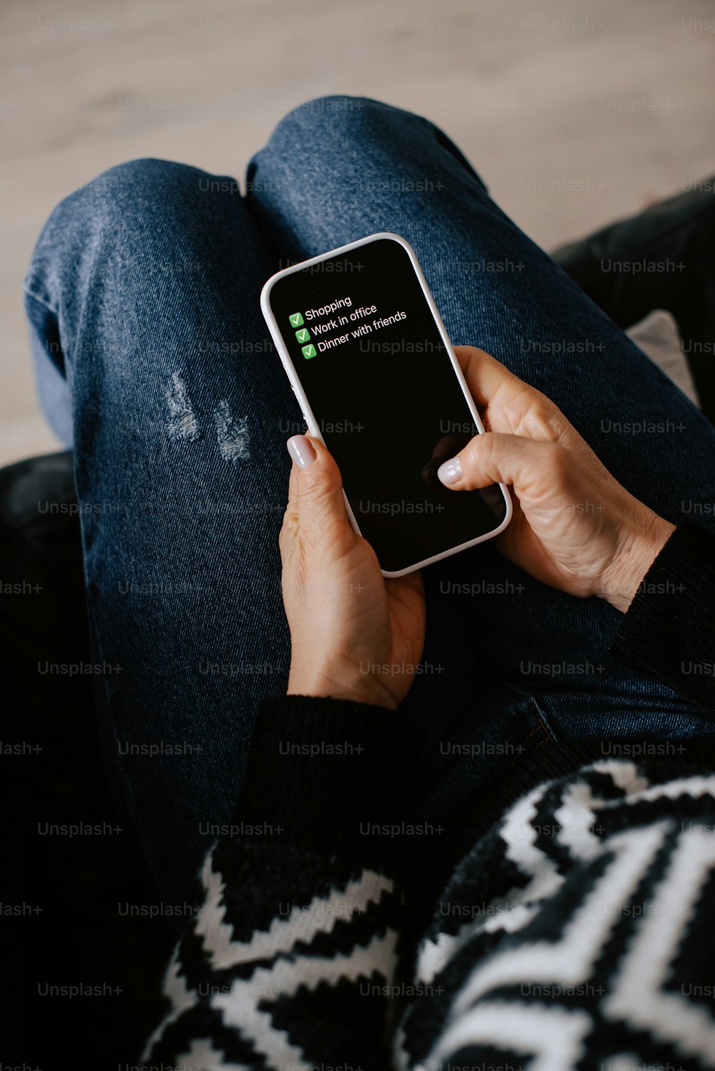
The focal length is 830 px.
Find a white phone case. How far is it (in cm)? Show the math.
Position in the image: (309, 410)
Endpoints: (312, 259), (463, 548)
Apparent span = √((463 - 312)² + (548 - 259)²) = 326 px
Actual span ≈ 14.0 cm
Distance from the camera = focal length · actual span / apparent span = 830 · 14.0 / 326 = 35.6 cm
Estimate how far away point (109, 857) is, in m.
0.381
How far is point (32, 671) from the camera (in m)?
0.388
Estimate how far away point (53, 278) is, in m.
0.422
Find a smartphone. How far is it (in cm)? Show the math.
Position in the image: (383, 399)
Endpoints: (329, 254), (445, 556)
Apparent span = √((445 - 329)² + (556 - 254)²) = 324 px
Actual span ≈ 14.3 cm
Distance from the camera = focal length · actual span / apparent span = 830 · 14.3 / 324 = 36.6 cm
